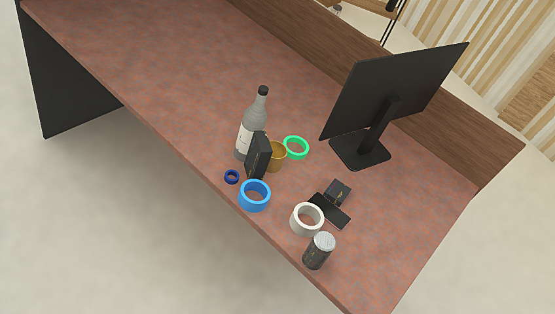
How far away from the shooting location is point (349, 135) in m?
1.679

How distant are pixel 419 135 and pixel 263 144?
2.552ft

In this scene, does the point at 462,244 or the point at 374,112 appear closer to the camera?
the point at 374,112

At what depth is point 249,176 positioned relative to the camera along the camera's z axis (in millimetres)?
1400

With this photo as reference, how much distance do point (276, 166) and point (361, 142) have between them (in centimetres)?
36.4

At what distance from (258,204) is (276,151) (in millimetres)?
257

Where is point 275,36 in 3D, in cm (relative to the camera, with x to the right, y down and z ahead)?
(-0.8, -57.1, 202.4)

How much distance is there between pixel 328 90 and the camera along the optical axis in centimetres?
185.5

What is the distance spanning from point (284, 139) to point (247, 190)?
0.268 m

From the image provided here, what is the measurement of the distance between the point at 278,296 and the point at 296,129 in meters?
0.888

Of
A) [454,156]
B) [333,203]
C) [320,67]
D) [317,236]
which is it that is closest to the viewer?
[317,236]

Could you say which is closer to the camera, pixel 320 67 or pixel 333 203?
pixel 333 203

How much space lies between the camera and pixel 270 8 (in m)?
1.966

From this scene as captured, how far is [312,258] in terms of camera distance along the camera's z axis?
3.968 feet

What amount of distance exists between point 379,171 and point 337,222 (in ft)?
1.084

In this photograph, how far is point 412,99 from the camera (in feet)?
5.075

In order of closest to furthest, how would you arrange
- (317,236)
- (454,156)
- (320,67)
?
(317,236)
(454,156)
(320,67)

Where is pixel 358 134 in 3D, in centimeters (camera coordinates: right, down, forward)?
(32.5, -9.0, 169.7)

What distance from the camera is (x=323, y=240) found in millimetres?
1183

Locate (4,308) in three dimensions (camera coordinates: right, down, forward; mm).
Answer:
(-1102, 613, 1722)

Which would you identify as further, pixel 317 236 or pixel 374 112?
pixel 374 112

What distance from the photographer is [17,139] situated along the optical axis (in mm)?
2259

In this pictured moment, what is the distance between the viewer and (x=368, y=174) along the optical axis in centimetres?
157.6
